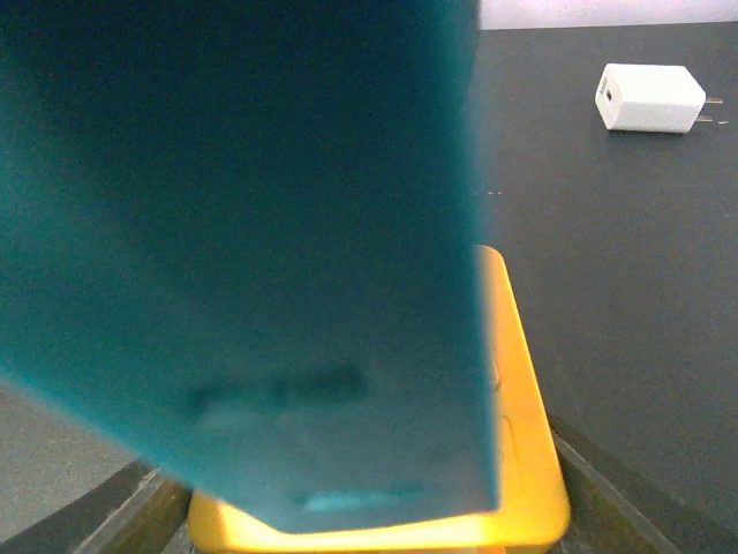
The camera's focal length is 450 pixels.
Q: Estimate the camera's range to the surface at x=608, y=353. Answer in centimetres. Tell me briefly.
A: 18.8 cm from the camera.
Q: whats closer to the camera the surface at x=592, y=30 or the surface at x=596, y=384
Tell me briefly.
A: The surface at x=596, y=384, I think.
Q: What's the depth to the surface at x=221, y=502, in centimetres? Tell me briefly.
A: Approximately 6.7 cm.
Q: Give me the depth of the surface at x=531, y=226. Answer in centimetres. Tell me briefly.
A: Roughly 24.3 cm from the viewpoint.
